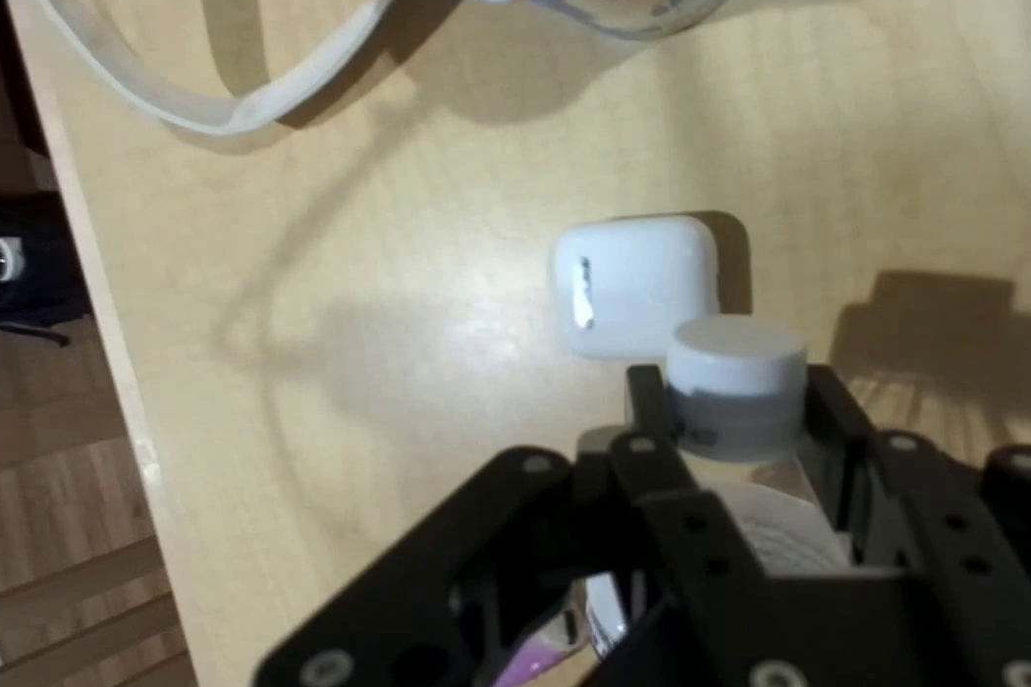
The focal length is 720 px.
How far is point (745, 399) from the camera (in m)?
0.153
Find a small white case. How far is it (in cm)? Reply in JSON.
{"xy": [634, 289], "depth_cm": 21.8}
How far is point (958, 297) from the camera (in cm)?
20.3
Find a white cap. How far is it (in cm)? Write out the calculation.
Pixel: (736, 368)
Edge pixels: (667, 388), (806, 388)
Apparent span = 806 − 667 = 139 px
True span ≈ 3.0 cm
Distance = focal length × true span / apparent span = 720 × 3.0 / 139 = 15.5 cm
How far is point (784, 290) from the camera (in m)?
0.221
